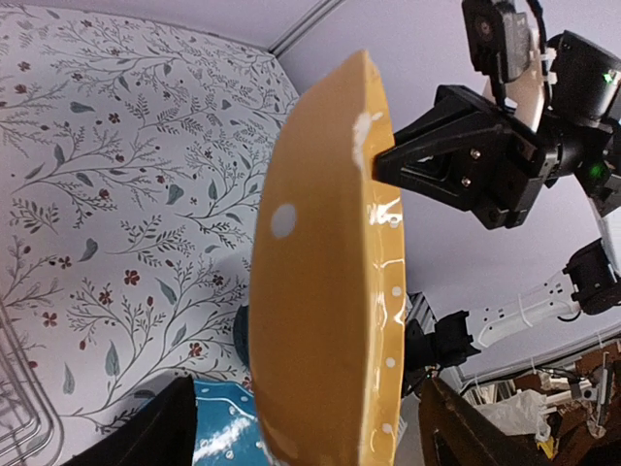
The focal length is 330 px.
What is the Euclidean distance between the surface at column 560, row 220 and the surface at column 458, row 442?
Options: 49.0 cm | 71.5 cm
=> 71.5 cm
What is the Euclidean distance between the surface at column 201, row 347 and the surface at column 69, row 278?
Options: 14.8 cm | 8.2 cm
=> 14.8 cm
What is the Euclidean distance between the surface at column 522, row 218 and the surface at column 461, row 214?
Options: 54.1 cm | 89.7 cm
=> 54.1 cm
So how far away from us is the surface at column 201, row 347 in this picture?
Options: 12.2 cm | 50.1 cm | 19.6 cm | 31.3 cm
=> 31.3 cm
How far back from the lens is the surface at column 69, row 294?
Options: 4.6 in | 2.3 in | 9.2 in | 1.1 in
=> 9.2 in
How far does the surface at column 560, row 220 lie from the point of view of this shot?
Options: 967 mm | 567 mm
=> 567 mm
